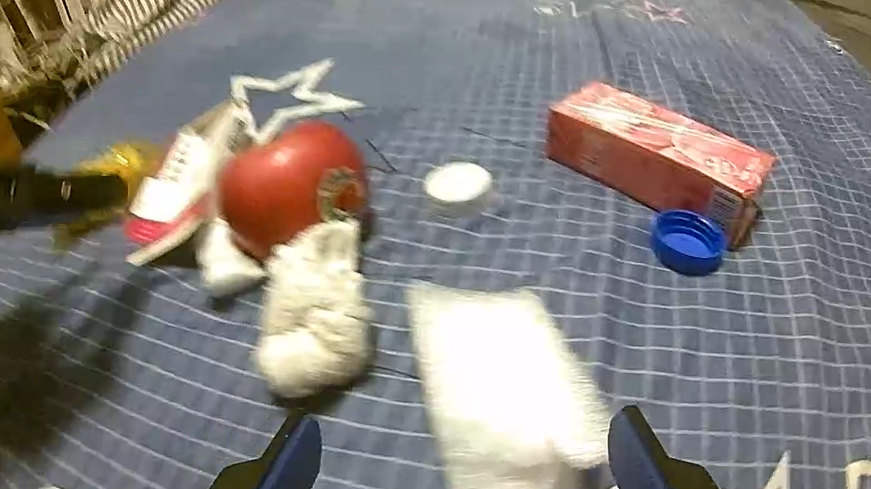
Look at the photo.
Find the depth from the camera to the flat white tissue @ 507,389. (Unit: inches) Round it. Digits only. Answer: 6
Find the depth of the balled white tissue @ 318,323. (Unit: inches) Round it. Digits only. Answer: 7
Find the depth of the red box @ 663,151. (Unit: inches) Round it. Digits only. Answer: 9
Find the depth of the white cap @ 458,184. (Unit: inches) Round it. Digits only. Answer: 10
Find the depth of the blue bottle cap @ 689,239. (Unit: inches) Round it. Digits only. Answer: 9
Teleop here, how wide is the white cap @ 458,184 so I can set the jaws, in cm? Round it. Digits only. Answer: 4
